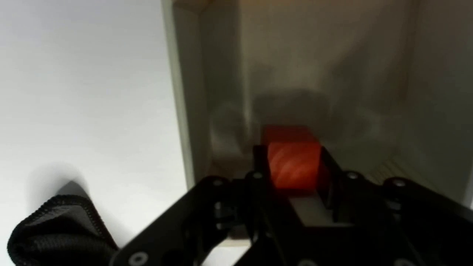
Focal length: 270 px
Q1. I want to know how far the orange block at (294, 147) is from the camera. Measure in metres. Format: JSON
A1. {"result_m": 0.150}

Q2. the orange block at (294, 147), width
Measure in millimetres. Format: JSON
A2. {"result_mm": 28}

